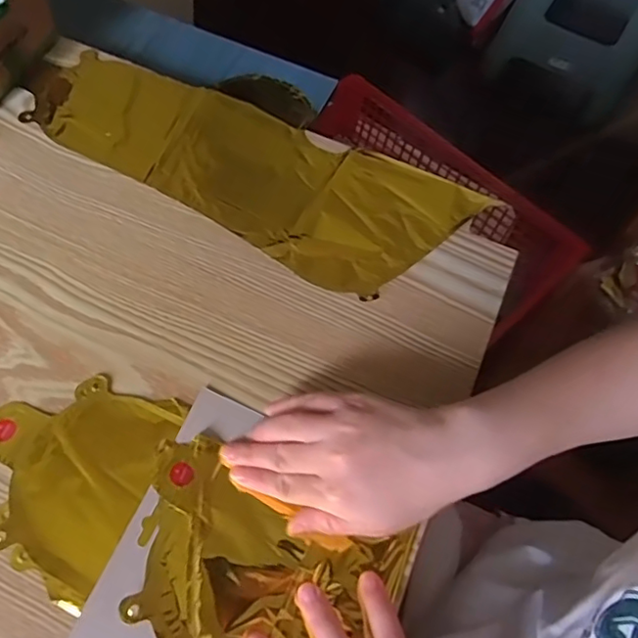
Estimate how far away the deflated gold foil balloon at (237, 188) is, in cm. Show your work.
Opposite edges: (30, 80), (447, 239)
Actual size ≈ 38.8 cm
Size in pixels = √((447 − 30)² + (239 − 80)²) = 446 px
Focal length ≈ 590 px
Distance from the camera = focal length × actual size ÷ size in pixels = 590 × 38.8 ÷ 446 = 51.3 cm
